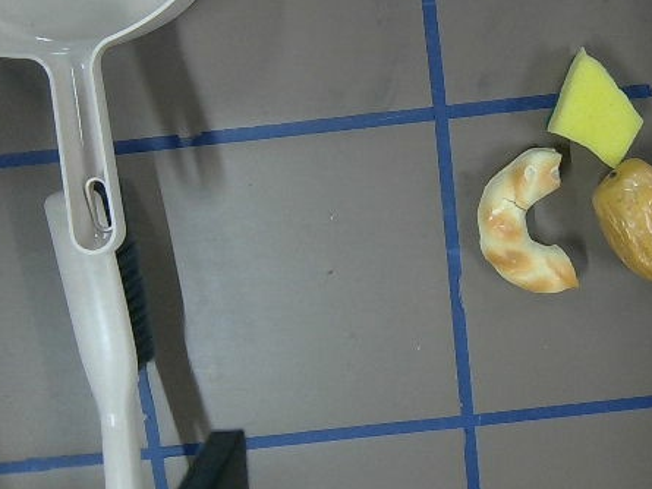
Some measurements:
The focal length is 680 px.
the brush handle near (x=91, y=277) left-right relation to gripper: left
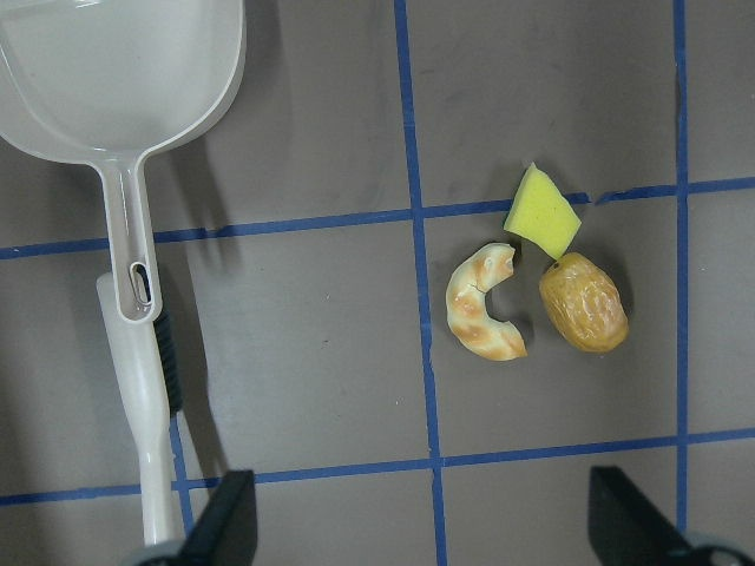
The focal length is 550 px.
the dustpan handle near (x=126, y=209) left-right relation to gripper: left
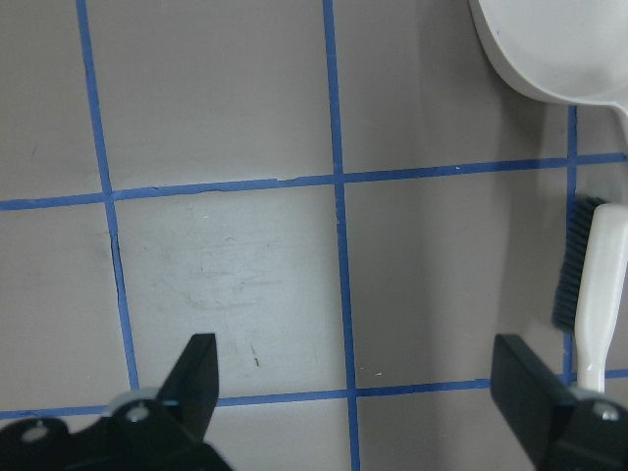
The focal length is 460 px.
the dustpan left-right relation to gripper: right
